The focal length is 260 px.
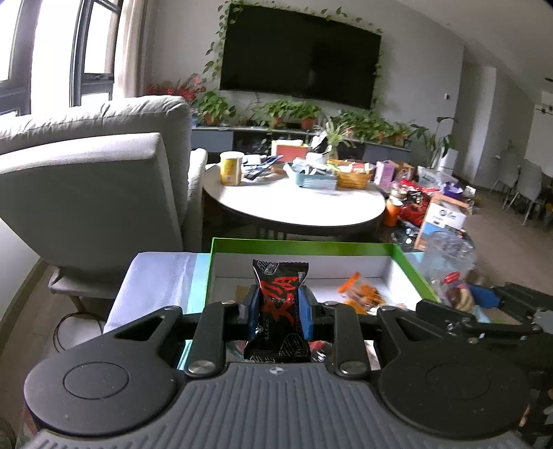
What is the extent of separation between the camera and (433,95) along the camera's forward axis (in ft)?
8.161

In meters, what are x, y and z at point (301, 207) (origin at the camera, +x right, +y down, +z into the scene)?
(0.082, -0.078, 0.834)

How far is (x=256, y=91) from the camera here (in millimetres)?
2223

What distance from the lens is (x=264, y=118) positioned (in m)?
2.294

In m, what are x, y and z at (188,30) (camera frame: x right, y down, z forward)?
(-0.815, -1.862, 1.753)

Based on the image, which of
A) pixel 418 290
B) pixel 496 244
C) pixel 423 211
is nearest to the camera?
pixel 418 290

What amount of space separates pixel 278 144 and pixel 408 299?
1.058 m

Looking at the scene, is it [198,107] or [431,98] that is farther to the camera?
[431,98]

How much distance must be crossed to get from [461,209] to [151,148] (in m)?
0.950

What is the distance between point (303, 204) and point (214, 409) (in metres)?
0.829

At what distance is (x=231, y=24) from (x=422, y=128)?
7.740 feet

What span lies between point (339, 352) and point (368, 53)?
2.946 m

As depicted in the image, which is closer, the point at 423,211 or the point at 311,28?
the point at 423,211

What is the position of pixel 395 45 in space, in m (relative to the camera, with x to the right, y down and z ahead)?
(1.326, -2.073, 2.101)

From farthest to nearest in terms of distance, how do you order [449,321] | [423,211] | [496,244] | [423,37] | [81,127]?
[423,37], [496,244], [423,211], [81,127], [449,321]

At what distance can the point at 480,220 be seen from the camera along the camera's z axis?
2.264m

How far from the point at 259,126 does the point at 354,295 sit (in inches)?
90.33

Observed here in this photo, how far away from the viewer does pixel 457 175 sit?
11.264 ft

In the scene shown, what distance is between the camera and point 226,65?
2014mm

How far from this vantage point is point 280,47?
1.991 m

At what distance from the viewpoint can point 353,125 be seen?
242.0 cm

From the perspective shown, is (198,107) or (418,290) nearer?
(418,290)

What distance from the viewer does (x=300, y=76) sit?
2179 millimetres
